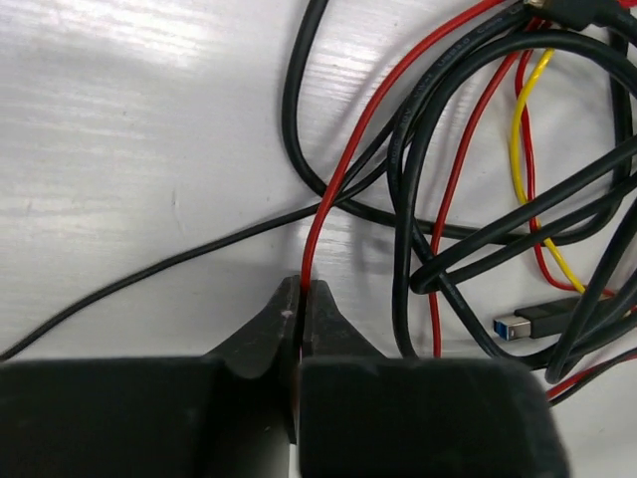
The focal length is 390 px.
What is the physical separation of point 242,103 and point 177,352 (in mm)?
95

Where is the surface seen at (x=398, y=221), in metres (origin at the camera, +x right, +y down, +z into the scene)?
(0.025, -0.008, 0.128)

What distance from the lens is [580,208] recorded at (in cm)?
15.3

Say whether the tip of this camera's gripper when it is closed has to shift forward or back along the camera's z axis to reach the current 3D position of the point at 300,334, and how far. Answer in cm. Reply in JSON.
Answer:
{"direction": "back", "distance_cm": 4.5}

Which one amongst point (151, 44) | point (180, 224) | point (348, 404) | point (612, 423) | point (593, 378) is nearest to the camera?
point (348, 404)

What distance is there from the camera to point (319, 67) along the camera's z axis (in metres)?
0.125

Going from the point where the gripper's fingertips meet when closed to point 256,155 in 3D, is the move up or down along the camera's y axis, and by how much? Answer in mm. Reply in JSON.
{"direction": "up", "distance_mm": 46}

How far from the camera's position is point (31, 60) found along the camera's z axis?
0.348ft

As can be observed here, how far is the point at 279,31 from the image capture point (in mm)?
118

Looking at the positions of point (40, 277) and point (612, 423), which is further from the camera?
point (612, 423)

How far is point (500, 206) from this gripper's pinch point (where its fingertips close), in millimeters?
86

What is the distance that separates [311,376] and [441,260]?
0.344ft

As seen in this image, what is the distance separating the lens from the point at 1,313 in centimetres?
12.8

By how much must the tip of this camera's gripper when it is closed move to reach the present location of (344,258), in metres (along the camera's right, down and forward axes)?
(0.015, -0.011, 0.002)

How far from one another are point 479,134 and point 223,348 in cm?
12.0

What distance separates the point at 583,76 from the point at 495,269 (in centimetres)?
8.3

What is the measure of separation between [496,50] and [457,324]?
0.112 meters

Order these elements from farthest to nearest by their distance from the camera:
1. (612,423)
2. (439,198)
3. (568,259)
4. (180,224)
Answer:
(612,423) → (568,259) → (439,198) → (180,224)

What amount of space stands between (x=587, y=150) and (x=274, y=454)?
0.555 ft

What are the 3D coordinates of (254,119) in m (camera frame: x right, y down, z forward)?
(-0.022, -0.040, 0.125)

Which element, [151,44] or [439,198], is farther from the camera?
[439,198]

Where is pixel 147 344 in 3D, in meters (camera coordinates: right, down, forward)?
(-0.065, 0.037, 0.144)

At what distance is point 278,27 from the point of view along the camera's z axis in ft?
0.386

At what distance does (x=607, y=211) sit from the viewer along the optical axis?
0.563ft

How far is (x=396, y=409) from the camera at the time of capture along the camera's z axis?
0.102 feet

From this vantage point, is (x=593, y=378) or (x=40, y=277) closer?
(x=40, y=277)

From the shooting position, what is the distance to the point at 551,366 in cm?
16.2
